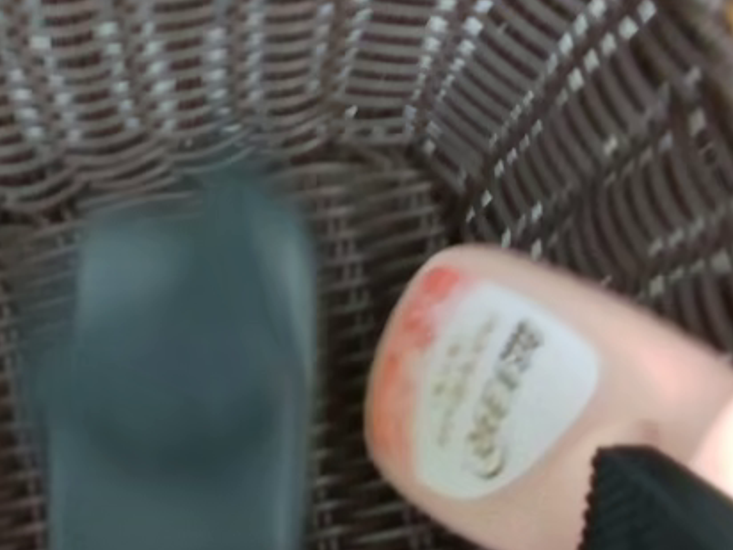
Laterally, the brown basket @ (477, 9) lies away from the gripper tips by 53 millimetres to the right.
